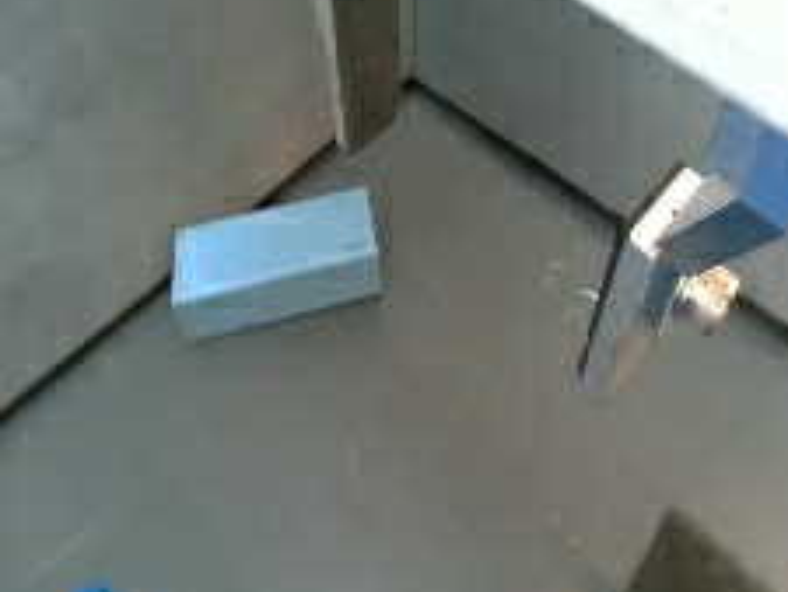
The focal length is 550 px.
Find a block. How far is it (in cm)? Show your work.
Position in the image: (306, 257)
Endpoints: (172, 288), (373, 240)
Apparent span = √((373 − 172)² + (288 − 240)²) = 207 px
Real span ≈ 9.9 cm
Distance = focal length × real span ÷ apparent span = 550 × 9.9 ÷ 207 = 26.3 cm
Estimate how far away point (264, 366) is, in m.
0.27
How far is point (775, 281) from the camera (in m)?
0.27
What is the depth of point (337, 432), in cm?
25.4
